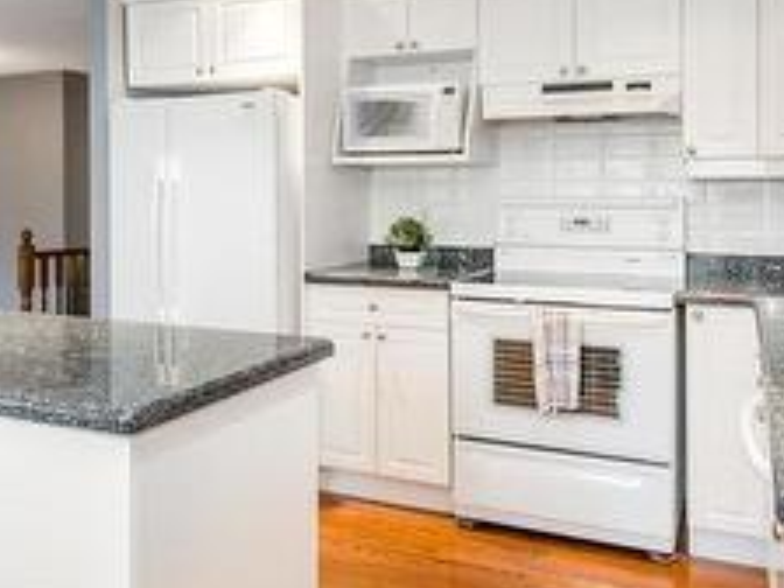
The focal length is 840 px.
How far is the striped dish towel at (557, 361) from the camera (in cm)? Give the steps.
Endpoints: (556, 308), (556, 415)
Actual span ≈ 36.4 cm
Span in pixels = 415 - 308 = 107 px
Depth = focal length · actual span / span in pixels = 840 · 36.4 / 107 = 285.8 cm
